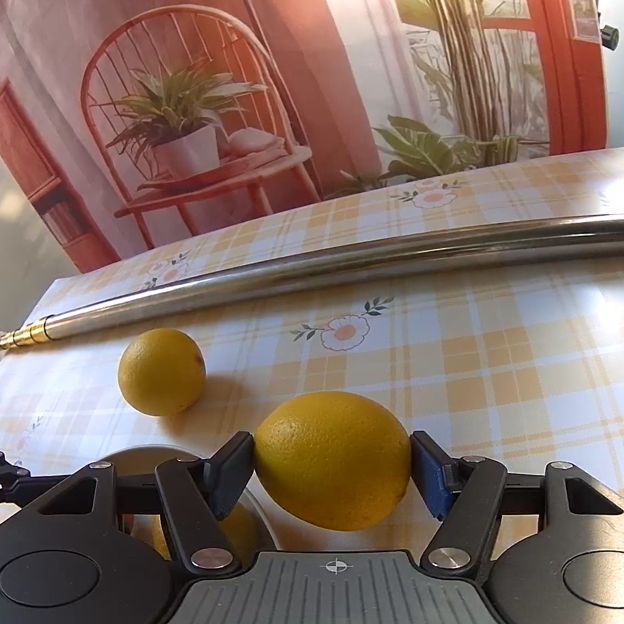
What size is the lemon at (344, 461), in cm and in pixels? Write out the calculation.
Physical size ≈ 4.9 cm
Opposite edges: (255, 461), (410, 461)
Size in pixels = 410 − 255 = 155 px
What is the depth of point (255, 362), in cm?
26.3
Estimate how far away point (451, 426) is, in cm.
18.9
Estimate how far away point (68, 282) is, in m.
0.522
